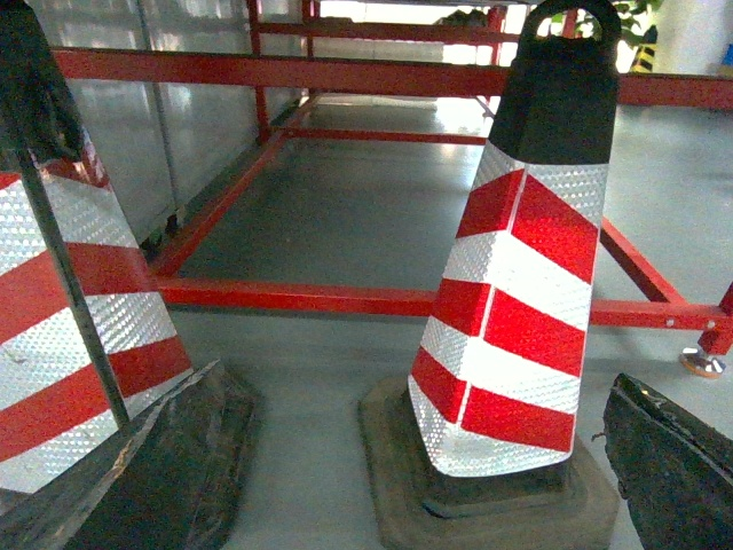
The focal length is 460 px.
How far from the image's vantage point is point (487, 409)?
575 mm

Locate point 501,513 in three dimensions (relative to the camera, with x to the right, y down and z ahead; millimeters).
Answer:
(172, 319, 646)

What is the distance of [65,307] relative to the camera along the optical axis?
454 millimetres

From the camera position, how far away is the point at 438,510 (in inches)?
25.19

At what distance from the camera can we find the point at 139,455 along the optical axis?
0.233 feet

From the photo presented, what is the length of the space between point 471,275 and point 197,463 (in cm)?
48.5

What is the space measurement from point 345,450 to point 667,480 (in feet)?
2.381

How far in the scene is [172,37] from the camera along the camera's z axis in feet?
4.015

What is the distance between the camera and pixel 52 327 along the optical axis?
0.460m

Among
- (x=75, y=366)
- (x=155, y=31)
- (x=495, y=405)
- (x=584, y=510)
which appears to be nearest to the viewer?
(x=75, y=366)

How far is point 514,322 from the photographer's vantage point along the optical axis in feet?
1.728

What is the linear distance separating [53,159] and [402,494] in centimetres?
59.3

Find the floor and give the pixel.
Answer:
(310, 379)

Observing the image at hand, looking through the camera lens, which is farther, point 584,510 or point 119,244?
point 584,510

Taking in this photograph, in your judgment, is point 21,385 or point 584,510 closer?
point 21,385

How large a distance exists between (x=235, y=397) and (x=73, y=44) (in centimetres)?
74.4

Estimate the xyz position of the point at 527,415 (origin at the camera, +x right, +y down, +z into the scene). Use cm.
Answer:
(19.0, 16.5, 58.9)

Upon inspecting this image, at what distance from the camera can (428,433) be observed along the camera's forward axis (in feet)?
2.130
